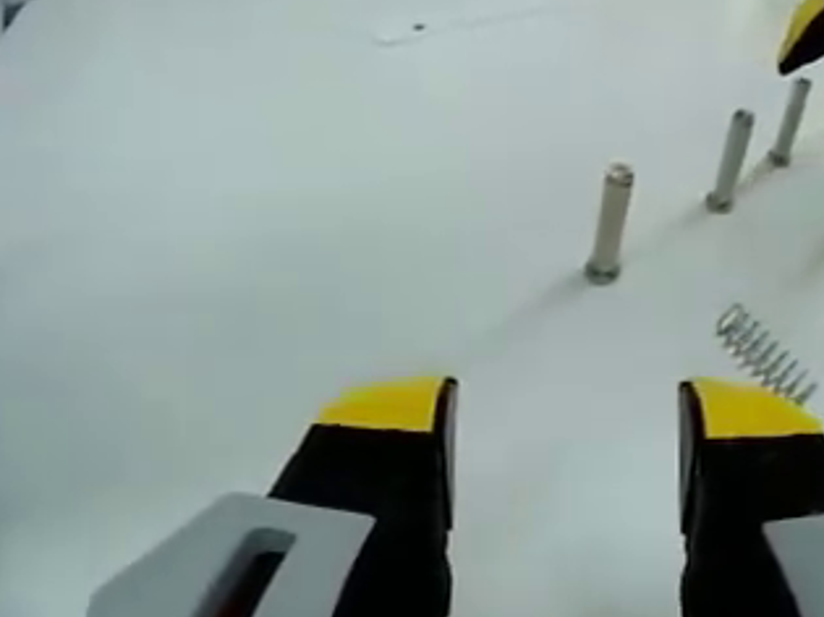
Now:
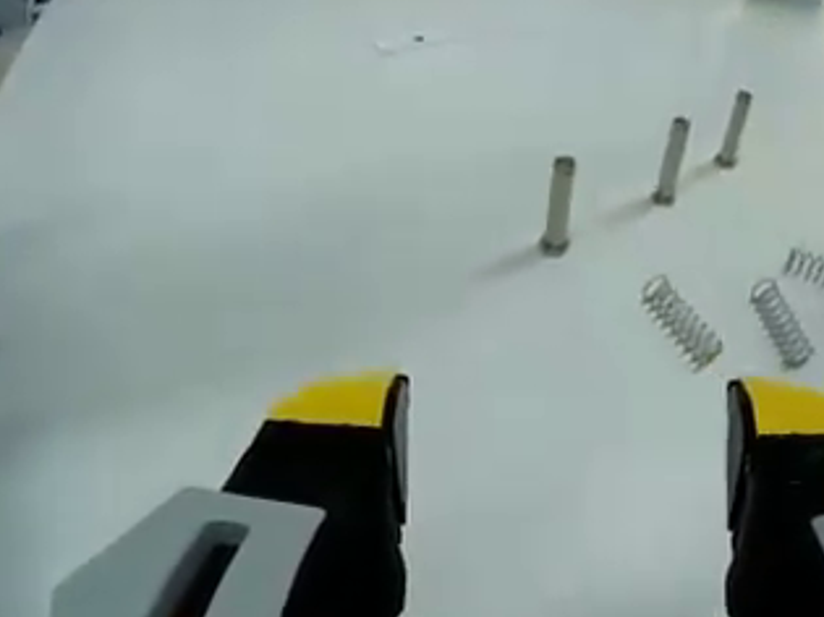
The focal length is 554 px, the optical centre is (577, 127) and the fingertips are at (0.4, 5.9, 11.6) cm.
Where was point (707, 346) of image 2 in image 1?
[797, 383]
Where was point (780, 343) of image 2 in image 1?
out of view
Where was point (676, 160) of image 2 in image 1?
[736, 161]
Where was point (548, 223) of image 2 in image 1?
[595, 245]
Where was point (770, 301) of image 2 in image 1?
out of view
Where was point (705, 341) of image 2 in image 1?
[792, 379]
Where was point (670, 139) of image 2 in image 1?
[729, 137]
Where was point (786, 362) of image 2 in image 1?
out of view
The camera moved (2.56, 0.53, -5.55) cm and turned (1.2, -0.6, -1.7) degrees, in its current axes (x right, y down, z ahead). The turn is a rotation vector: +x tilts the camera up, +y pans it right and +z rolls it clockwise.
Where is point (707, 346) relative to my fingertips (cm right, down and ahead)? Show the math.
Same point in image 1: (797, 383)
Lens distortion: too large to triangulate
Depth by eye ≈ 25.3 cm
Right of the camera ≈ 6.4 cm
Down from the camera ≈ 10.8 cm
From the fingertips = (right, down, depth) - fingertips = (6.4, 10.8, 25.3) - (0.4, 5.9, 11.6) = (6.0, 4.9, 13.7) cm
Is that point where the fingertips would close? no
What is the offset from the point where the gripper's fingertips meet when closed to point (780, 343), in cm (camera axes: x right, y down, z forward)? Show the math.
Same point in image 1: out of view, so can't triangulate
Depth by eye ≈ 25.6 cm
Right of the camera ≈ 10.5 cm
Down from the camera ≈ 11.1 cm
From the fingertips = (right, down, depth) - fingertips = (10.5, 11.1, 25.6) - (0.4, 5.9, 11.6) = (10.1, 5.2, 14.0) cm
Is that point where the fingertips would close? no
